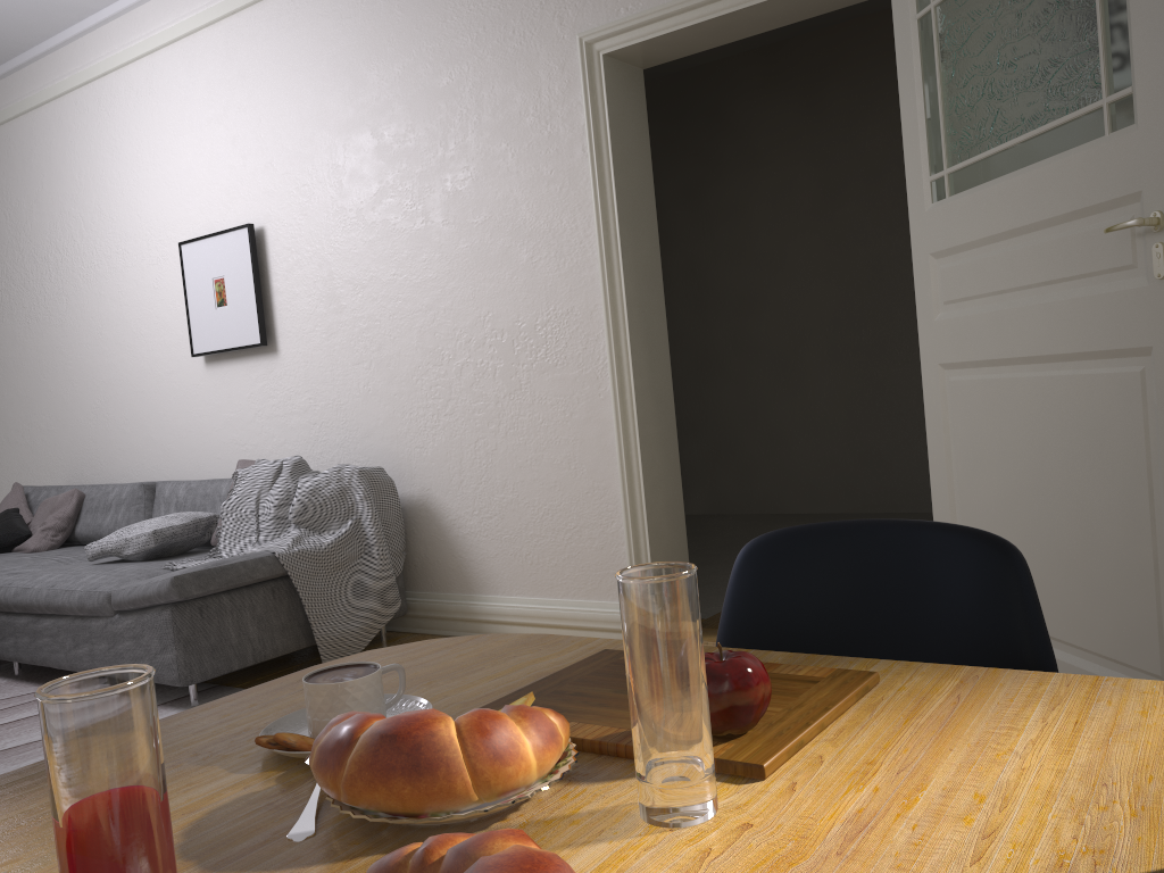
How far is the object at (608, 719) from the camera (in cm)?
76.6
